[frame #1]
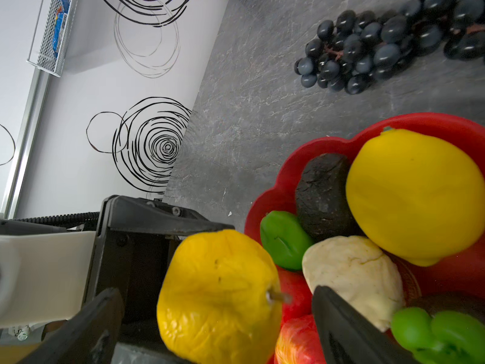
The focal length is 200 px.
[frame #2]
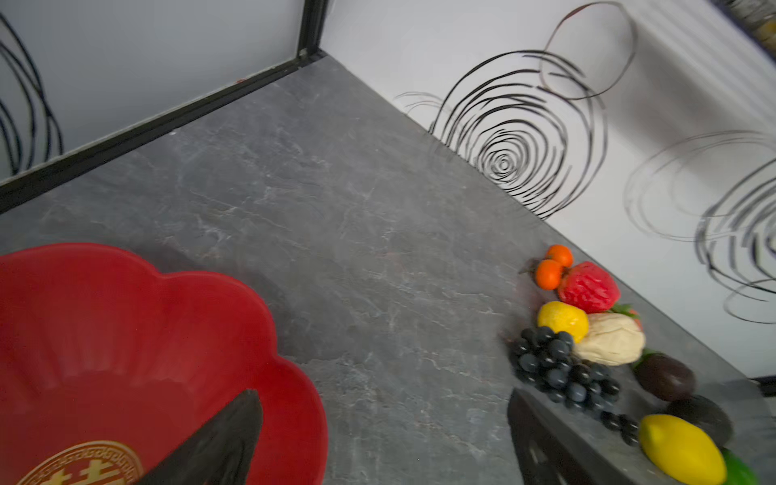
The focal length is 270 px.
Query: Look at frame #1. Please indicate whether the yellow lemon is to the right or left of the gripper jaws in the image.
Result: right
